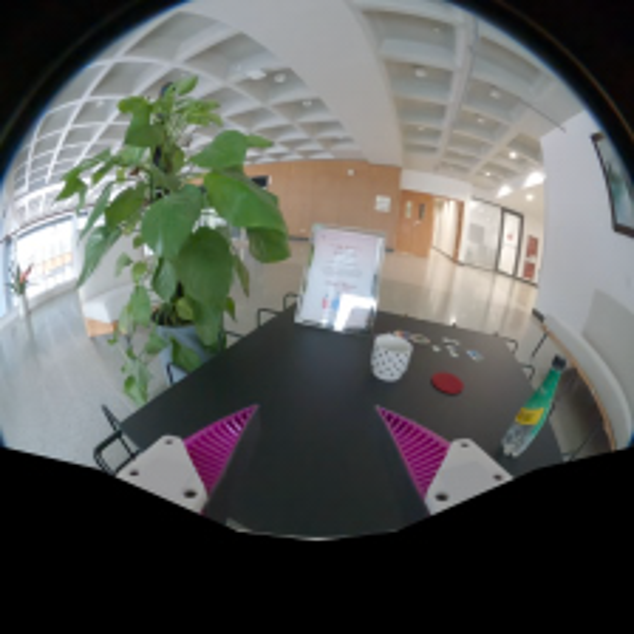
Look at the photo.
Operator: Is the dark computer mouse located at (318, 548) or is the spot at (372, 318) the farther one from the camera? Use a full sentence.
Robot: I don't see the dark computer mouse anywhere in the frame.
Operator: From where this photo was taken, how far away is the dark table located at (298, 411)? [inches] No need to be exact. Use a full sentence.
Robot: The distance between the camera and the dark table located at (298, 411) comes out to 17 in.
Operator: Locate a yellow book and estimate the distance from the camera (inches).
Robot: I can't tell, because I don't see any yellow book.
Operator: Of the white patterned cup and the spot at (380, 210), which is a longer way from the camera? Use a full sentence.
Robot: Between the spot at (380, 210) and the white patterned cup, the one that lies farther from the camera is the spot at (380, 210).
Operator: In this picture, how far from the camera is the spot at (168, 459)? [inches] No need to be exact. Tell me briefly.
Robot: The spot at (168, 459) sits 3 in from the camera.
Operator: Estimate depth: the spot at (403, 355). [inches] No need to be exact. Use a full sentence.
Robot: Seen from the camera, the spot at (403, 355) lies at a depth of 20 in.
